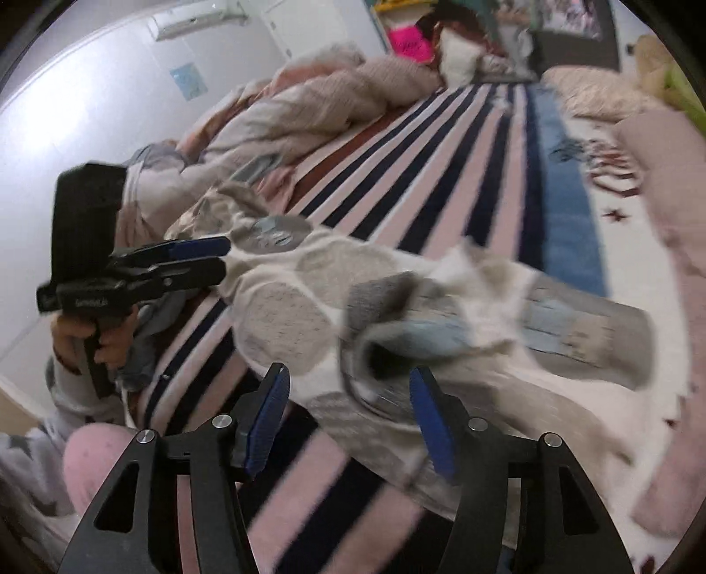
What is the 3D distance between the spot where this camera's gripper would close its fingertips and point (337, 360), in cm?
6.5

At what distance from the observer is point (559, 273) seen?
0.190m

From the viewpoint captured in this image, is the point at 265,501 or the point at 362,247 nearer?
the point at 265,501

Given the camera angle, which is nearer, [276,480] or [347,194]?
[276,480]

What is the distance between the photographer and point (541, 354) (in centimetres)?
14.5

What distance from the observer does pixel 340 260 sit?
29.1 centimetres

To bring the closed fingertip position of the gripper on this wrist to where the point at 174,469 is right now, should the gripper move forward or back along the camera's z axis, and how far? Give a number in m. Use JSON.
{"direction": "back", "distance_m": 0.071}

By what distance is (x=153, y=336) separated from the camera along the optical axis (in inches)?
13.03

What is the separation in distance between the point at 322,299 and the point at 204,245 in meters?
0.123

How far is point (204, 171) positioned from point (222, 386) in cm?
53.0

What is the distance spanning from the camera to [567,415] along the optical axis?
0.114m

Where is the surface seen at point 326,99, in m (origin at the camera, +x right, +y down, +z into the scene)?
(-0.054, -0.546, 0.587)

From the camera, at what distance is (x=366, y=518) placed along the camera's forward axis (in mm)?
131

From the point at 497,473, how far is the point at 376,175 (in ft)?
1.542

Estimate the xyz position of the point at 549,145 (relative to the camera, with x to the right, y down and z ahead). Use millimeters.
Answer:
(359, -275, 320)

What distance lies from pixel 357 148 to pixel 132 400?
0.685 meters

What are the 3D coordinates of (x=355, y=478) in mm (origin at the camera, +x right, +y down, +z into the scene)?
(6, 118, 152)

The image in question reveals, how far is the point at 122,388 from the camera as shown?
0.316 metres

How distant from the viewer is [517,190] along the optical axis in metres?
0.281

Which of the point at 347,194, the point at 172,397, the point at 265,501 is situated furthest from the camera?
the point at 347,194

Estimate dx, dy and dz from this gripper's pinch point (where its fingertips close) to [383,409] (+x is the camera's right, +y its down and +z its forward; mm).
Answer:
(22, 32, 31)

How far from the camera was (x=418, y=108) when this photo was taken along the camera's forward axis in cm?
67.8

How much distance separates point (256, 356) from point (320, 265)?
124mm

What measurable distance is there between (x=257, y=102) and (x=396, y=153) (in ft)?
1.482

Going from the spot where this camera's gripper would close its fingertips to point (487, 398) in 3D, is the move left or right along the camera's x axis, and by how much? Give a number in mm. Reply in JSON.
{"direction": "right", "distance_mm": 83}

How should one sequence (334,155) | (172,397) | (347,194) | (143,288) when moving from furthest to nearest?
(334,155), (347,194), (172,397), (143,288)

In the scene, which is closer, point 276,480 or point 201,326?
point 276,480
